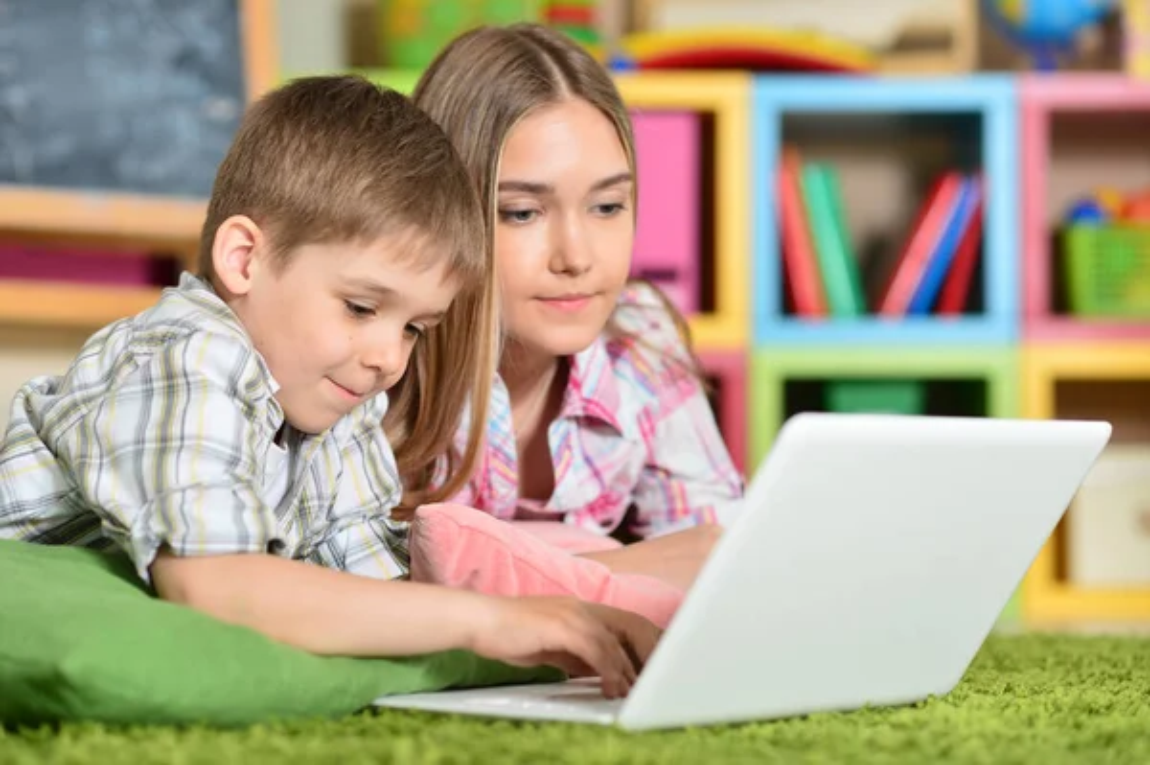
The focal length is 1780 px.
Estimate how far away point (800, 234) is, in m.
2.756
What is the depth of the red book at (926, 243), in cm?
274.2
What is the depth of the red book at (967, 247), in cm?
274.8
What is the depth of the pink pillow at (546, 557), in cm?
128.1
